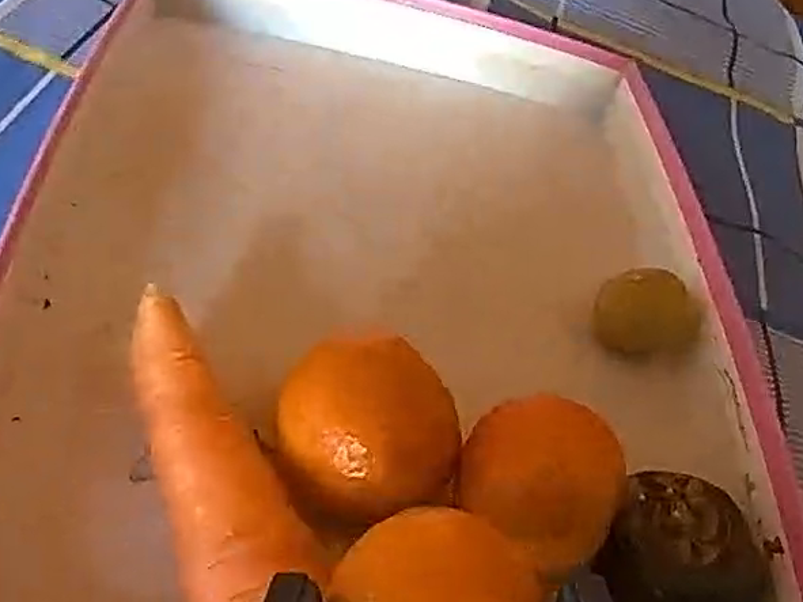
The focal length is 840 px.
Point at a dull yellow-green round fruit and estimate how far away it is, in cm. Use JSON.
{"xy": [648, 310], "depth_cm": 23.2}
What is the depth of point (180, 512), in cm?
15.0
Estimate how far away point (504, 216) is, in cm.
26.3
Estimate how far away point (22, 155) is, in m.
0.225
